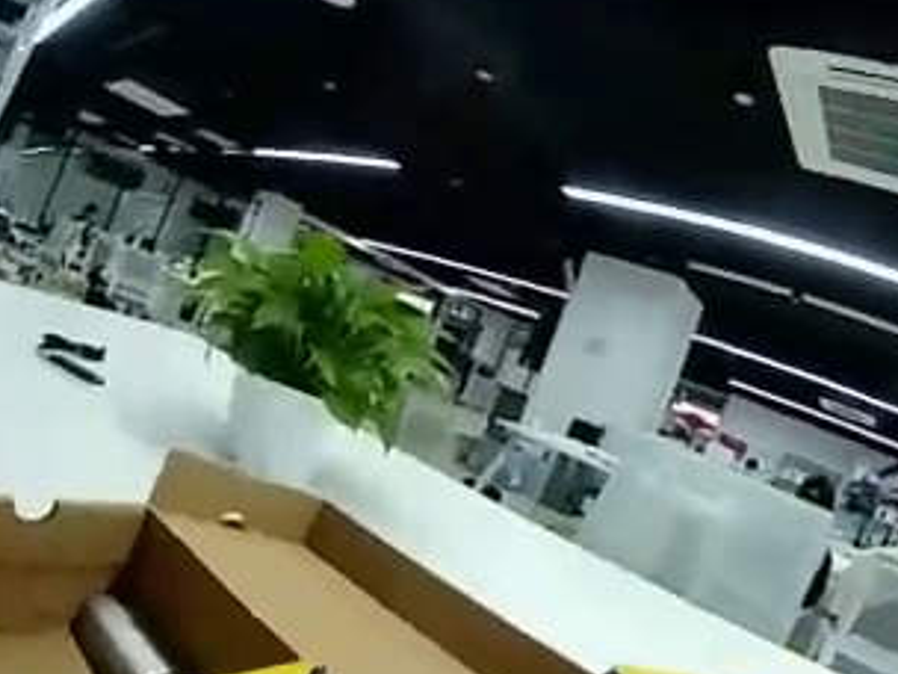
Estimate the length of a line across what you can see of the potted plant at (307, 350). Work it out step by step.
True size ≈ 25.7 cm
Edge pixels: (240, 369), (426, 319)
Size in pixels = √((426 - 240)² + (369 - 319)²) = 193 px
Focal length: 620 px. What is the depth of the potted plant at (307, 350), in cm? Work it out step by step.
Distance from the camera = focal length · true size / size in pixels = 620 · 25.7 / 193 = 82.6 cm
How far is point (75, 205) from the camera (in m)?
4.698
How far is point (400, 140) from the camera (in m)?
4.520
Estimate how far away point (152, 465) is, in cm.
66.2
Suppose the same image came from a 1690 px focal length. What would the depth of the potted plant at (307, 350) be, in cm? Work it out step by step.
Distance from the camera = focal length · true size / size in pixels = 1690 · 25.7 / 193 = 225.0 cm
